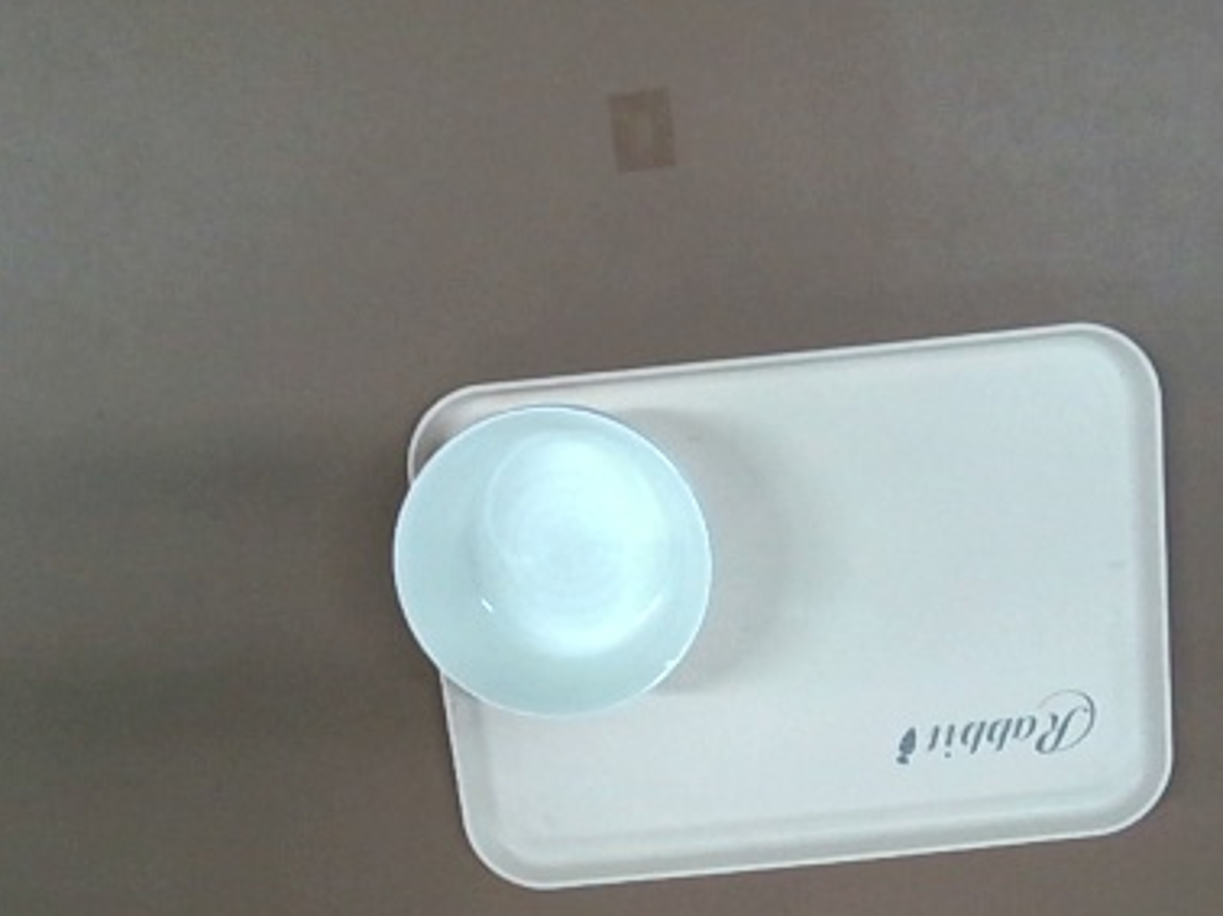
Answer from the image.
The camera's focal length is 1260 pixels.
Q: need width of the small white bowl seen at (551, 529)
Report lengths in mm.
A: Roughly 118 mm.
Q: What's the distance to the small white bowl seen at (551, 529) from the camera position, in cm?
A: Approximately 51.0 cm.
